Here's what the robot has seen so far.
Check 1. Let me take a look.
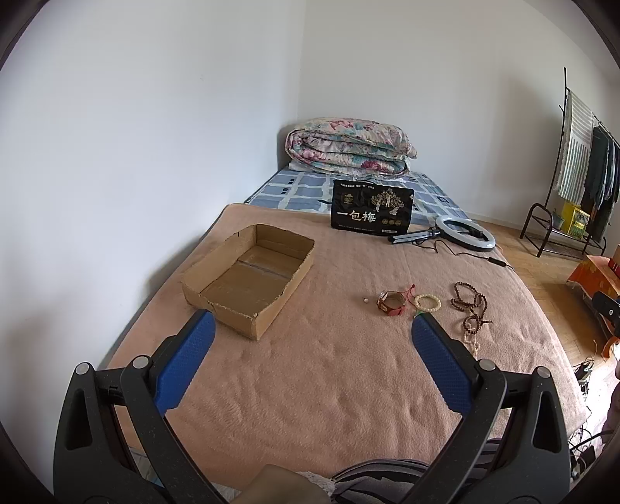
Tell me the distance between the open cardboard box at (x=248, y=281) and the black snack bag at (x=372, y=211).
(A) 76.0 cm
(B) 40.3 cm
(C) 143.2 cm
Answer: B
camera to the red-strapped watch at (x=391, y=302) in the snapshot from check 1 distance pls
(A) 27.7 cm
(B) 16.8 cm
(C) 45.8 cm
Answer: C
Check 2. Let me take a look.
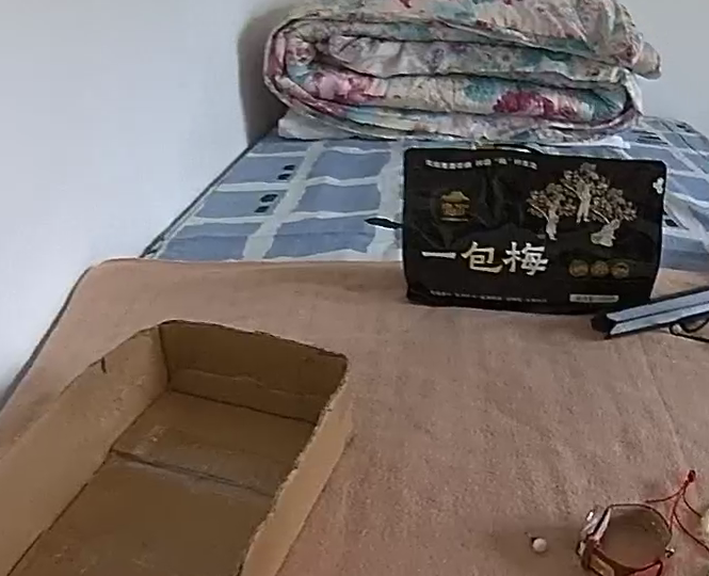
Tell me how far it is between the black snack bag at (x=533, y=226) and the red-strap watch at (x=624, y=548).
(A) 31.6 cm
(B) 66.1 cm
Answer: A
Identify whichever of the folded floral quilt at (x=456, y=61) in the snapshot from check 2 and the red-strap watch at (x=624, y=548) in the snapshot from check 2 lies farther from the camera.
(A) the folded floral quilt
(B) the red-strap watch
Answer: A
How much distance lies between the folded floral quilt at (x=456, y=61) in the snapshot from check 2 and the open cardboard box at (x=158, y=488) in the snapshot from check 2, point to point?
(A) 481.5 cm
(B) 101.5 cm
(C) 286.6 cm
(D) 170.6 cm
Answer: B
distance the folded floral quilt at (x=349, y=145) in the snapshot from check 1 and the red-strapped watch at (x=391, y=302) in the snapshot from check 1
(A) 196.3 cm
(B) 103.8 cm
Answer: B
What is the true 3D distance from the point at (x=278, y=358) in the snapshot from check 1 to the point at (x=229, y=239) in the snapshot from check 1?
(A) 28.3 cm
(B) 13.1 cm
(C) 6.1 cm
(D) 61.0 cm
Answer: A
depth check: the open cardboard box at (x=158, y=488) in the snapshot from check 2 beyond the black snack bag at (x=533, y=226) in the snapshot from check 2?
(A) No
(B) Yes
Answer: A
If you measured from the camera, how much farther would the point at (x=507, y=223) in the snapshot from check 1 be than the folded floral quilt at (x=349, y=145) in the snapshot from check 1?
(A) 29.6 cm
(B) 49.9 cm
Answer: B
